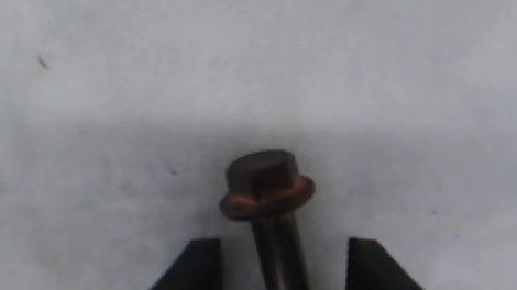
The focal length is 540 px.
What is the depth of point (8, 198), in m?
0.109
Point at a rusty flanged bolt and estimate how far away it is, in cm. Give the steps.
Pixel: (268, 187)
Edges: (229, 191), (304, 176)
Apparent size = √((304 − 229)² + (191 − 176)²) = 76 px
Actual size ≈ 1.7 cm
Depth = focal length × actual size ÷ apparent size = 540 × 1.7 ÷ 76 = 12.1 cm
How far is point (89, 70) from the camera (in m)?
0.112
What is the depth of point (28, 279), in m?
0.111
